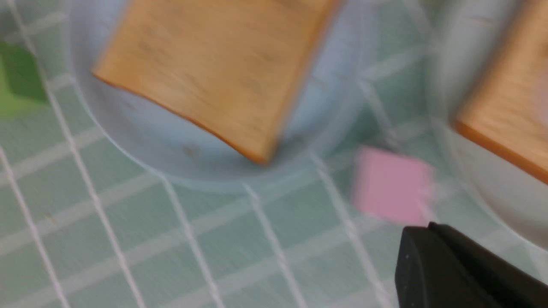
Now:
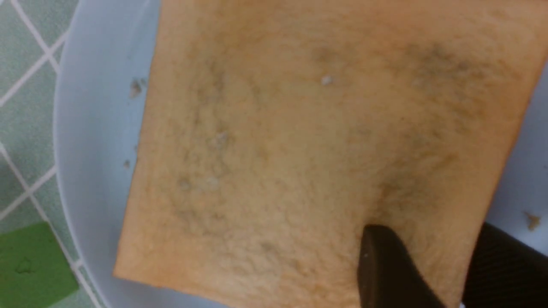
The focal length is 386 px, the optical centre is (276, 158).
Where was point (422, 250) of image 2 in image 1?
[254, 80]
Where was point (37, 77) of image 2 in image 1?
out of view
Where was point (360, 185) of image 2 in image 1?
[232, 48]
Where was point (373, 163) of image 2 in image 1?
[240, 40]
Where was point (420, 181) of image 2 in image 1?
[258, 50]
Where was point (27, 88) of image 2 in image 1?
out of view
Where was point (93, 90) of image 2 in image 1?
out of view
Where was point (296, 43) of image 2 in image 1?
out of view
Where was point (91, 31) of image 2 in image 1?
out of view
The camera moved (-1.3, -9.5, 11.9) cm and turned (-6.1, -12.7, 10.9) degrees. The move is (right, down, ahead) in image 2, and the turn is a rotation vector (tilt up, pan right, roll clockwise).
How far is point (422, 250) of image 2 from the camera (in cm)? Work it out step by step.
Match in image 1: (254, 80)
Lens distortion: small
Corrected for the turn = (254, 80) rotated by (6.1, 12.7, -10.9) degrees = (321, 33)
Parallax in y = 33 - 250 = -217 px
Pixels from centre = 33 - 158 = -125 px
Depth = (focal length * move down - pixels from centre * move ahead) / parallax = (386 * (-9.5) - (-125) * 11.9) / (-217) = (-3667 - (-1487.5)) / (-217) = -2179.5 / (-217) = 10.0 cm
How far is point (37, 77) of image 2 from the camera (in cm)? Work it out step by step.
Match in image 1: out of view, so can't triangulate
Depth by eye ≈ 16.7 cm
